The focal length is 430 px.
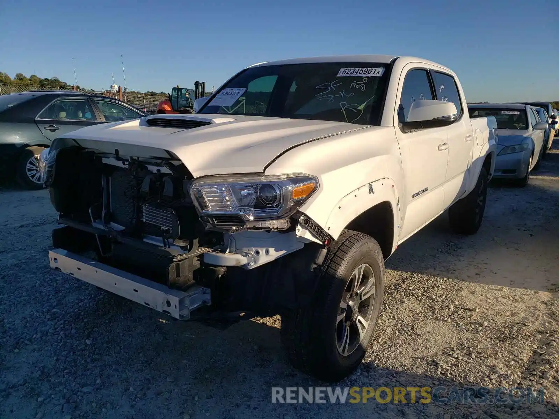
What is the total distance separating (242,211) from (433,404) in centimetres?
161

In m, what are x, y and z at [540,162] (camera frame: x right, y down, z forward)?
(7.64, -1.37, 12.54)

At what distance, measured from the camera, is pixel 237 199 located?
2.04m

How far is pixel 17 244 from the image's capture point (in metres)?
4.66

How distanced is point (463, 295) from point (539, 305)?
0.60 m

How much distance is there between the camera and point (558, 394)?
255 cm

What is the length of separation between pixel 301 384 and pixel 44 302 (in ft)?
7.31

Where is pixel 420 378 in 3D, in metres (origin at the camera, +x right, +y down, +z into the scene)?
(0.89, 1.06, 2.69)

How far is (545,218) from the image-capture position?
646 cm

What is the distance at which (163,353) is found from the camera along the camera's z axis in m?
2.90

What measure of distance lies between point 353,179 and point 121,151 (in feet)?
4.25

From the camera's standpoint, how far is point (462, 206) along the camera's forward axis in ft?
17.4

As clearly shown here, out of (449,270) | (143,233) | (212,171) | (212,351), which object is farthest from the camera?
(449,270)

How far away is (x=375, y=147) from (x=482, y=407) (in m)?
1.66

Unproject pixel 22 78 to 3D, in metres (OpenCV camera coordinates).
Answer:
(-21.76, -11.13, 36.31)

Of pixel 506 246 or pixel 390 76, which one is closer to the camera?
pixel 390 76

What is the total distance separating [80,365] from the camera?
2.76 metres

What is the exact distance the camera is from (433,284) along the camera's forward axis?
161 inches

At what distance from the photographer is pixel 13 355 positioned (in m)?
2.82

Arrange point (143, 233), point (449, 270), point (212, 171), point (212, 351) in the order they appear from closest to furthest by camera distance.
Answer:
point (212, 171) → point (143, 233) → point (212, 351) → point (449, 270)

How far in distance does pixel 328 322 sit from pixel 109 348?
1590 mm

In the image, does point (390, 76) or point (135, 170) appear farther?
point (390, 76)

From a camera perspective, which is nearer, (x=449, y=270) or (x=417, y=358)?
(x=417, y=358)
